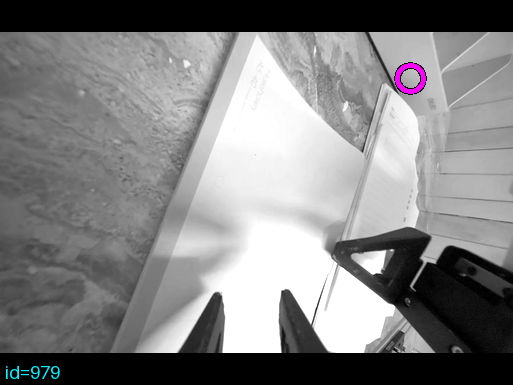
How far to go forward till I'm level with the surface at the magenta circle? 19.4 cm
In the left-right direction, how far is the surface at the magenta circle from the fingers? Right by 19.5 cm
